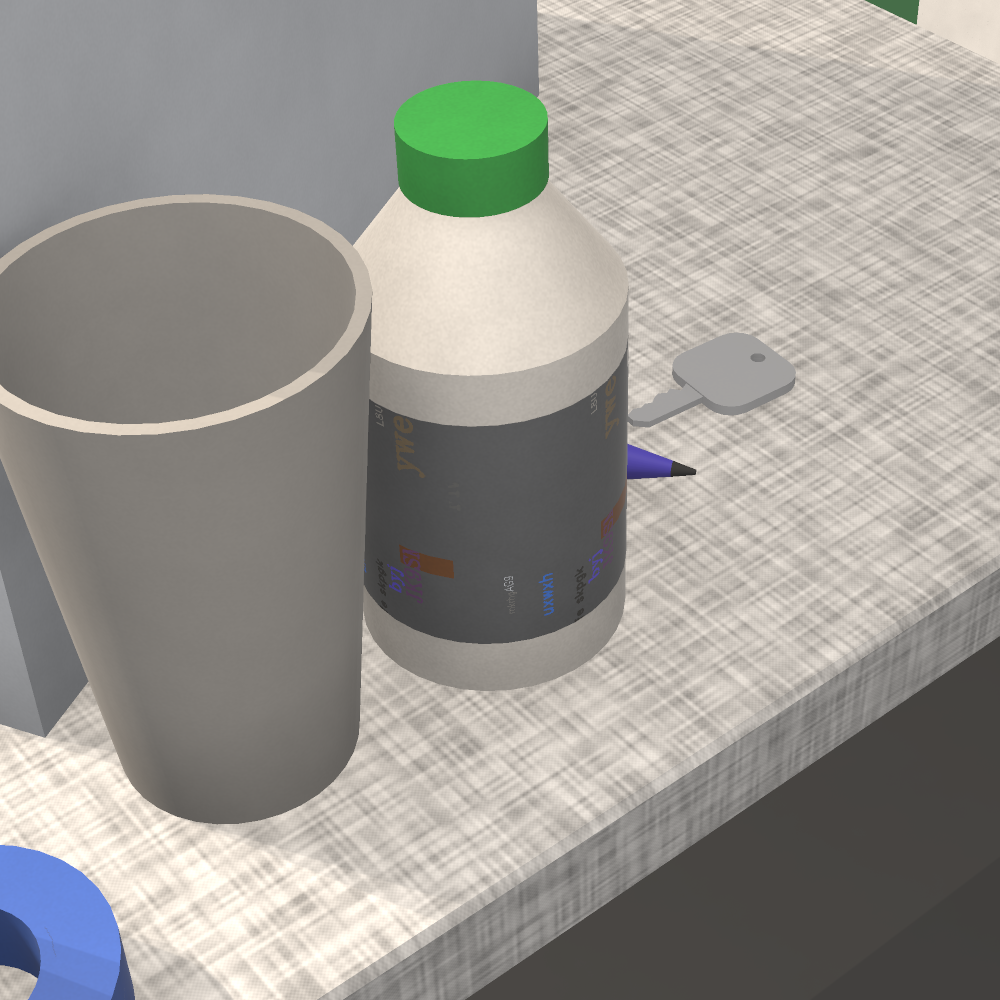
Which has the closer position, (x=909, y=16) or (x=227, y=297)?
(x=227, y=297)

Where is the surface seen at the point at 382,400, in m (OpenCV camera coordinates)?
(-0.024, -0.020, 0.404)

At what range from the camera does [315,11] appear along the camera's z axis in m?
0.486

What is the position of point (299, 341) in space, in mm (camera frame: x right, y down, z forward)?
(-40, -32, 404)

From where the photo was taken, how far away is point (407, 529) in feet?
1.391

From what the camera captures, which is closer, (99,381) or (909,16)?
(99,381)

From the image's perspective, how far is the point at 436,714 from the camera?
1.459ft

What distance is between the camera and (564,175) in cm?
61.3

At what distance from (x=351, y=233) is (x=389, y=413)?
0.143 meters

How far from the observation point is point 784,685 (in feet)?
1.469

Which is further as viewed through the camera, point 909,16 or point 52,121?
point 909,16

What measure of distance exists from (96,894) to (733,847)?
3.237 feet

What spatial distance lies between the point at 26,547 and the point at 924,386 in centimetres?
24.1

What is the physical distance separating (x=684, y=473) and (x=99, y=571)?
0.174 metres

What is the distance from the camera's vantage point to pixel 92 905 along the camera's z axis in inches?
15.11

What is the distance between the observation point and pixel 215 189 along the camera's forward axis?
45.9 cm

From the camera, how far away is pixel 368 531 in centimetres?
43.7
